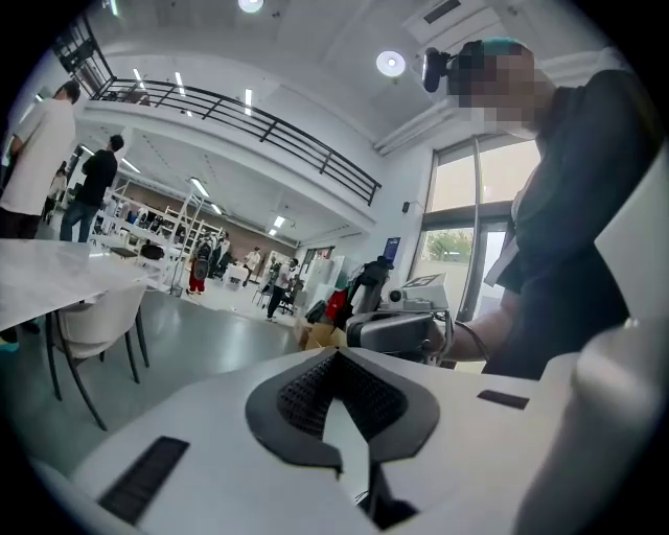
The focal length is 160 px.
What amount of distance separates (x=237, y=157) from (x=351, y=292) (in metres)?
2.846

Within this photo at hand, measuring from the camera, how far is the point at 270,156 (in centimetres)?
214.3

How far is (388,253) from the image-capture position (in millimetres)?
2579

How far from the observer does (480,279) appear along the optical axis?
1519 millimetres

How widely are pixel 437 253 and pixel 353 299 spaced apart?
1481 mm

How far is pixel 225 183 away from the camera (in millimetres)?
3433

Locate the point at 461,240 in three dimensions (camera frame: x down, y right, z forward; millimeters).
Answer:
(-410, 1829, 1893)

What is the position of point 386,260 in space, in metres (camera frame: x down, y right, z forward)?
(-0.127, 0.767, 2.256)

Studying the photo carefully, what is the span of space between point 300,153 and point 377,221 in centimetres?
206.8

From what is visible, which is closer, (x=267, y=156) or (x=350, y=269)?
(x=267, y=156)

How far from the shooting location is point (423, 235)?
95.10 inches

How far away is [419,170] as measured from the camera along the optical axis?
253.9cm

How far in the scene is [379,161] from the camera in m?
3.569

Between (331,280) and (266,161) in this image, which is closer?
(266,161)

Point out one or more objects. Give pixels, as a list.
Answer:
- white marble-top table (42, 277)
- white chair (100, 319)

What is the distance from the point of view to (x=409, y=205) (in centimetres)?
251.4

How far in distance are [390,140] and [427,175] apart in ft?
4.797

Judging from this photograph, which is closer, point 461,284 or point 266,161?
point 461,284
